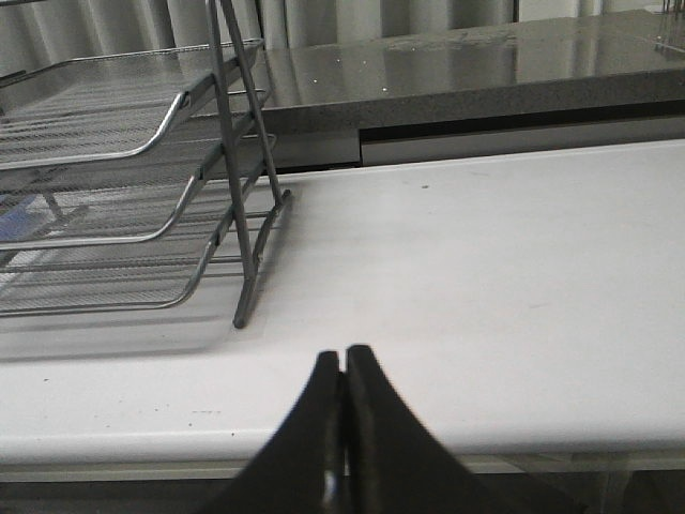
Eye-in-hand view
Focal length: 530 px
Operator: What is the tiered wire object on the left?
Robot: A metal rack
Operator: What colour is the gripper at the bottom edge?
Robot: Black
Operator: For this image, determine the depth of the rack seen at (230, 140). Use inches. Return JSON.
Robot: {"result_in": 18.2}
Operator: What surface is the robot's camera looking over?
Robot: It is looking over a smooth white tabletop.
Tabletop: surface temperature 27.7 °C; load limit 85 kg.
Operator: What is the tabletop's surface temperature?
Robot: 27.7 °C
